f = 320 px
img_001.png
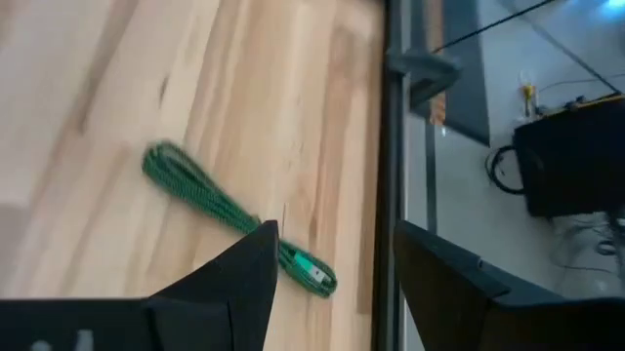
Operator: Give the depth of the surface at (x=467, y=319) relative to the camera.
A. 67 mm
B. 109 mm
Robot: A.
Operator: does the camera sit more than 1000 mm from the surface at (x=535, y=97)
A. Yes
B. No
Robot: A.
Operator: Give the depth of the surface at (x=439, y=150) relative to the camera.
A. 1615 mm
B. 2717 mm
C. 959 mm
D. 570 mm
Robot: A.
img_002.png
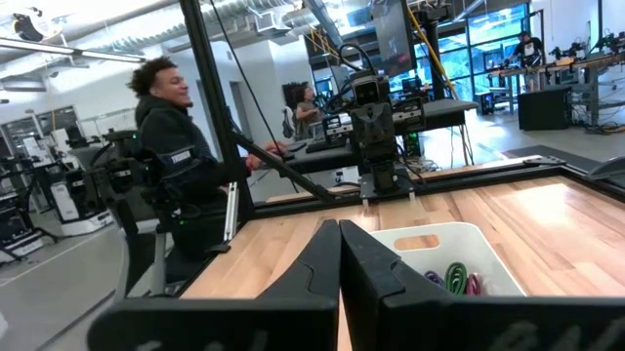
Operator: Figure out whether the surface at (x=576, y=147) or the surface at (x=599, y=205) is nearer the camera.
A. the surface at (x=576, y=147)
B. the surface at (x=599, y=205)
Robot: B.
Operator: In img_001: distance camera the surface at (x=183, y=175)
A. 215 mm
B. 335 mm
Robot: A.
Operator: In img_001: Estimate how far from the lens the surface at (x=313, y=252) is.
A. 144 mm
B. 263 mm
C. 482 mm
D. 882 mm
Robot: B.
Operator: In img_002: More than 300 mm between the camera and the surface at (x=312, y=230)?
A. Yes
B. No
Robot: A.
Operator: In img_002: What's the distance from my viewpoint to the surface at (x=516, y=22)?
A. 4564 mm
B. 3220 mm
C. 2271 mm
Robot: A.
